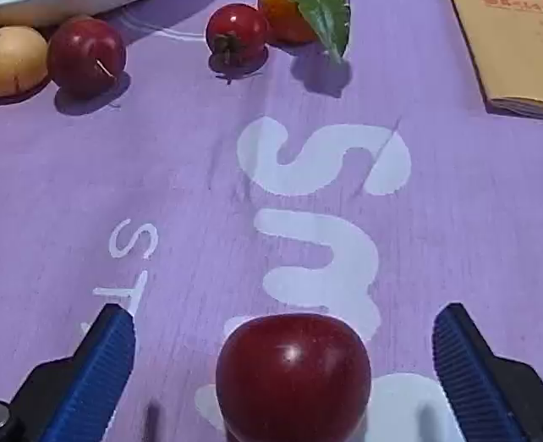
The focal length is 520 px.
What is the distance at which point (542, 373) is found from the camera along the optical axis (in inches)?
5.85

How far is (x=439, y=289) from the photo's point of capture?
17.3 cm

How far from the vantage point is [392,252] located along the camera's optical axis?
184 mm

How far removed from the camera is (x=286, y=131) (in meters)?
0.228

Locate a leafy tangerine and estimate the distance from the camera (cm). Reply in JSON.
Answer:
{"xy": [287, 6], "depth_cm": 25.1}

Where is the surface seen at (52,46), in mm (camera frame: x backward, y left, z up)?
(-234, 111, 86)

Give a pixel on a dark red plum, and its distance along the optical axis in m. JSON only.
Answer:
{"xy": [293, 387], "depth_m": 0.111}

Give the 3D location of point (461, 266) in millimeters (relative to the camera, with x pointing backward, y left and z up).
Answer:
(-178, -68, -17)

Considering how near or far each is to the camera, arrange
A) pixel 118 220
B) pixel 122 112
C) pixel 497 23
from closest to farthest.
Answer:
pixel 118 220 → pixel 122 112 → pixel 497 23

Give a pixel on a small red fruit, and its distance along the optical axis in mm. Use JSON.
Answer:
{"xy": [238, 33], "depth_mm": 244}

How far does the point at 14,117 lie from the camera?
0.809 feet

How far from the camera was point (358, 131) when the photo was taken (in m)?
0.227

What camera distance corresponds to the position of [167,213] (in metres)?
0.199

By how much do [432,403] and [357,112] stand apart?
0.139 meters

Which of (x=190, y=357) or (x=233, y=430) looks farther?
(x=190, y=357)

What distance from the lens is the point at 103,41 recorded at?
233 millimetres

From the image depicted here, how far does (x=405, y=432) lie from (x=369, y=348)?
0.030 meters

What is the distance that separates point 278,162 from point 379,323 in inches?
3.29

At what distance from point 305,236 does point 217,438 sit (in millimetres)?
80
